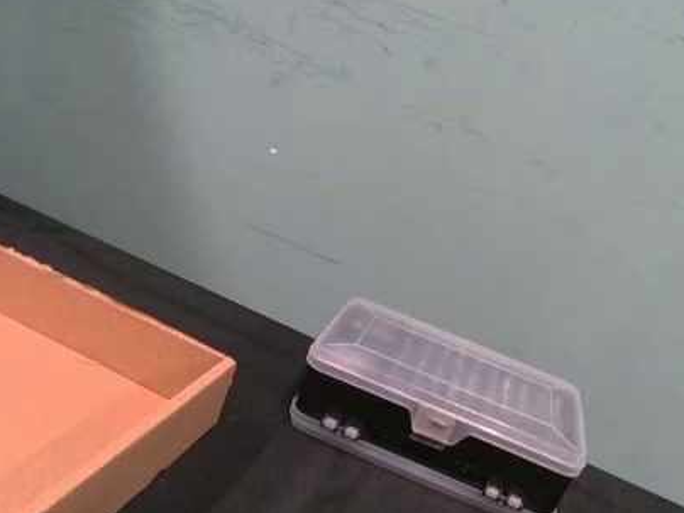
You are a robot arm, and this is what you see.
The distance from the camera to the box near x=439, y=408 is 351 millimetres.
